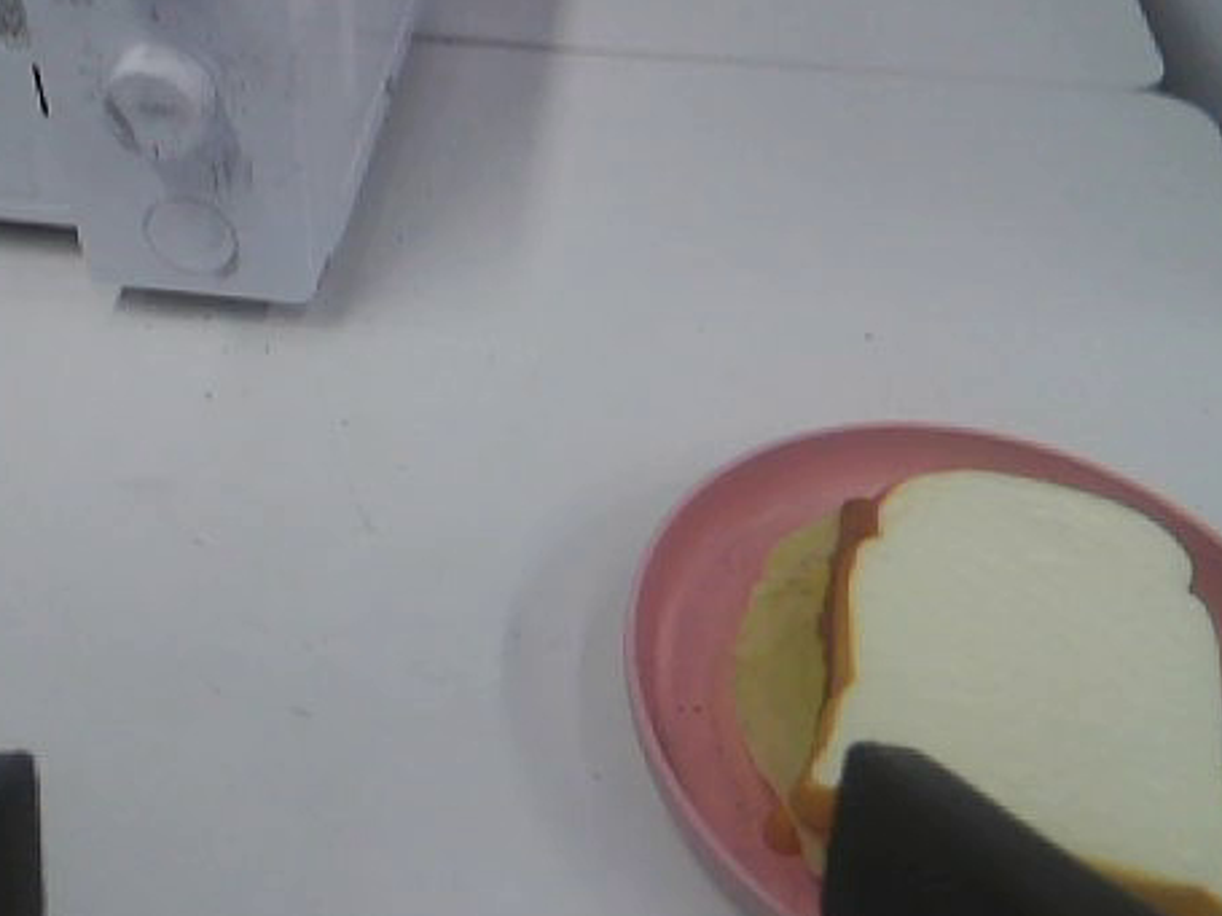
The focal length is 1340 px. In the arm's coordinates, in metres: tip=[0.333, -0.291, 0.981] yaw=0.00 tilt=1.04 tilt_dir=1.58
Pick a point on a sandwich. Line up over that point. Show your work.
Sandwich: at (1011, 670)
Where the gripper would land: below the picture
Offset right in the picture ~ 0.161 m
Offset up in the picture ~ 0.140 m
Picture right, in the arm's axes = (cos(yaw), sin(yaw)) = (cos(0.00), sin(0.00)) = (1.000, 0.000)
Picture up, in the arm's axes = (-sin(yaw), cos(yaw)) = (0.000, 1.000)
Move = offset right * picture right + offset up * picture up = 0.161 * (1.000, 0.000) + 0.140 * (0.000, 1.000) = (0.161, 0.140) m
New position = tip + move = (0.333, -0.291) + (0.161, 0.140) = (0.494, -0.151) m
Length of the move = sqrt(0.161**2 + 0.140**2) = 0.213 m
Lined up before moving (within 0.02 m)? 0.213 >= 0.02, so no
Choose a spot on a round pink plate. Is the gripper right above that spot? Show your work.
Round pink plate: at (683, 632)
Where the gripper would land: below the picture
Offset right in the picture ~ 0.085 m
Offset up in the picture ~ 0.180 m
Picture right, in the arm's axes = (cos(yaw), sin(yaw)) = (cos(0.00), sin(0.00)) = (1.000, 0.000)
Picture up, in the arm's axes = (-sin(yaw), cos(yaw)) = (0.000, 1.000)
Move = offset right * picture right + offset up * picture up = 0.085 * (1.000, 0.000) + 0.180 * (0.000, 1.000) = (0.085, 0.180) m
New position = tip + move = (0.333, -0.291) + (0.085, 0.180) = (0.418, -0.111) m
Length of the move = sqrt(0.085**2 + 0.180**2) = 0.199 m
Lined up (within 0.02 m)? 0.199 >= 0.02, so no
